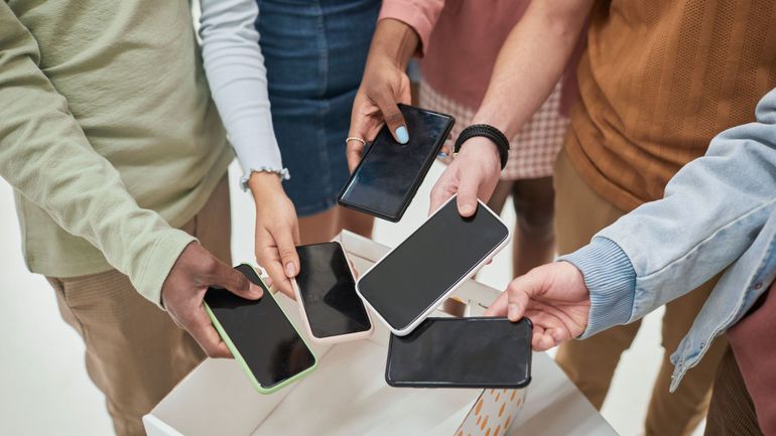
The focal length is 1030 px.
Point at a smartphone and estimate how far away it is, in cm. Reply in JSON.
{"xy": [430, 264], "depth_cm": 112.3}
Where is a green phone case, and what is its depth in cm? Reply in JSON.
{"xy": [243, 360], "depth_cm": 107.0}
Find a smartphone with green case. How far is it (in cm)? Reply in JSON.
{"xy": [260, 335], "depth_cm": 109.9}
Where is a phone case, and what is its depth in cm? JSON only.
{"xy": [450, 289], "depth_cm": 110.0}
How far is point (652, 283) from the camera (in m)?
1.023
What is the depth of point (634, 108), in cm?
116.2
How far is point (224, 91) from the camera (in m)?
1.253
